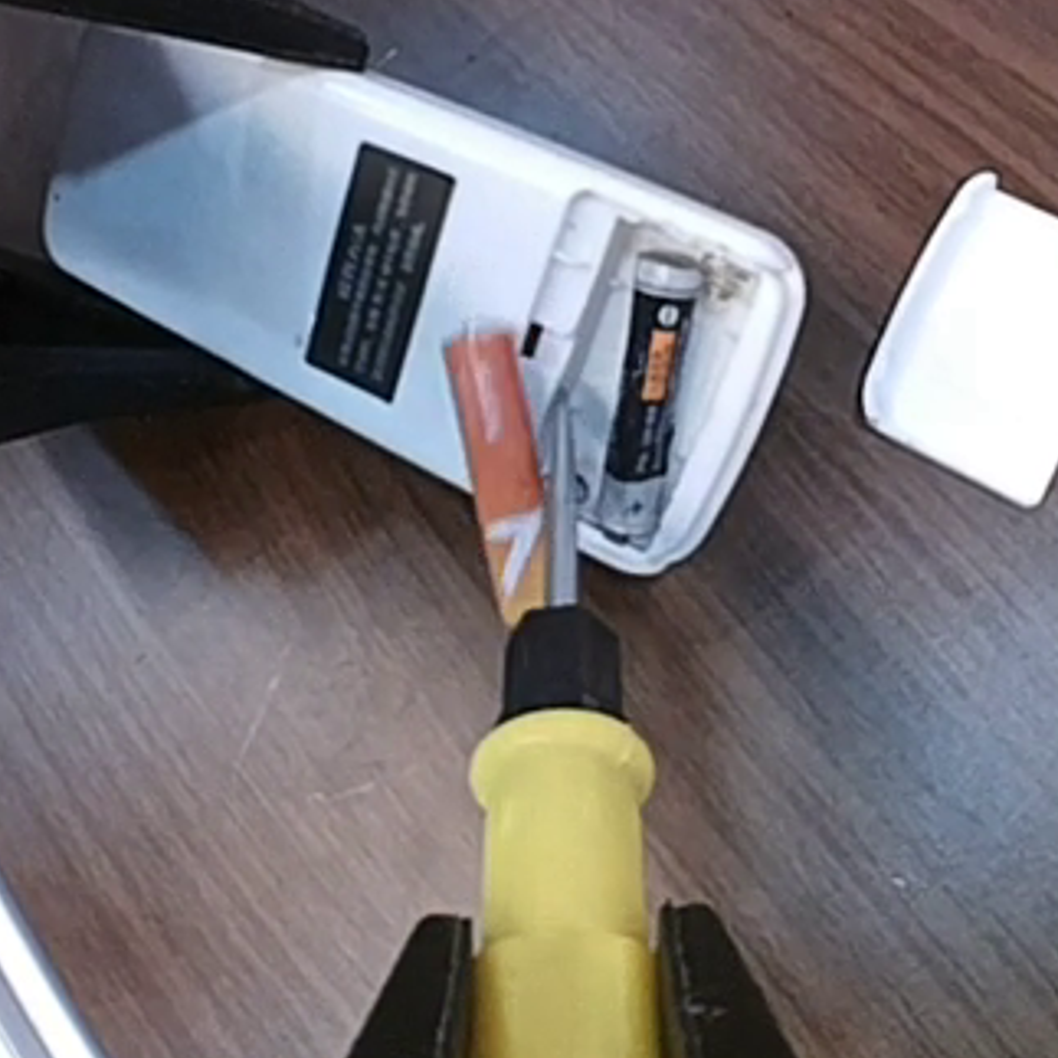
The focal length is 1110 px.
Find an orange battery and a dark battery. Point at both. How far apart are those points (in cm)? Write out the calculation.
Orange battery: pixel (483, 365), depth ~ 15.6 cm
Dark battery: pixel (666, 276), depth ~ 15.3 cm
Offset across the image ~ 2.8 cm
Depth offset = 15.6 - 15.3 = 0.3 cm
Total distance = sqrt(offset across the image**2 + depth offset**2) = sqrt(2.8**2 + 0.3**2) = 2.8 cm
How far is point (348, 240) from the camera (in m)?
0.17
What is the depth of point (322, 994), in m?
0.17
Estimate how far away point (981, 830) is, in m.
0.15
